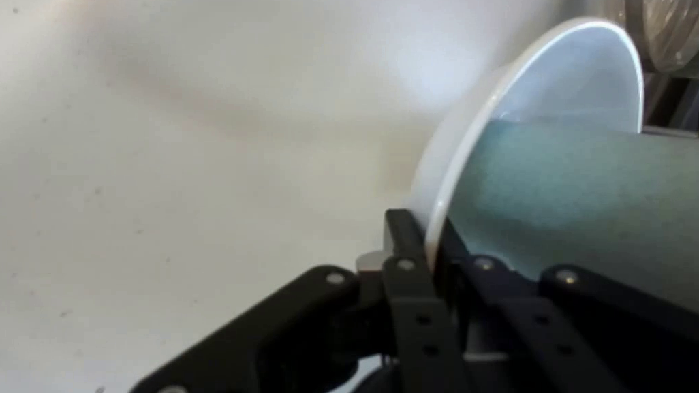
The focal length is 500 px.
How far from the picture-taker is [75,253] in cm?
13.6

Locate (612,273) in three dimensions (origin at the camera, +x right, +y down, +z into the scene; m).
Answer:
(0.070, 0.021, 0.138)

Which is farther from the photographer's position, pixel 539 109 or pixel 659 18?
pixel 659 18

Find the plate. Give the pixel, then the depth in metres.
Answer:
[596,71], 0.187 metres

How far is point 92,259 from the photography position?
140mm

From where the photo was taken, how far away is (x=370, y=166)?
0.208 metres

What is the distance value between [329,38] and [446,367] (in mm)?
128

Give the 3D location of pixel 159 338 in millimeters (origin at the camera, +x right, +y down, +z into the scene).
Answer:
(-62, 46, 160)

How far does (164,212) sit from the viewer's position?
151 mm

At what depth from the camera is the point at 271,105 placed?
0.553 feet

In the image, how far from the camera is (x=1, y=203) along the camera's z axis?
0.121 metres

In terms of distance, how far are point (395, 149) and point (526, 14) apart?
10.9 cm

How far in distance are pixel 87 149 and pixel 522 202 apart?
129 millimetres

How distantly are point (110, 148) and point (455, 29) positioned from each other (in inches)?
6.12

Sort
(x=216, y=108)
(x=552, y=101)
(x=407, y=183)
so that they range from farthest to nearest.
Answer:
(x=407, y=183), (x=552, y=101), (x=216, y=108)

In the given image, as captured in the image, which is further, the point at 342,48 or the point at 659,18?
the point at 659,18

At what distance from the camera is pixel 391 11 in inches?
7.67

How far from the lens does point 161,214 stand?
15.1 cm
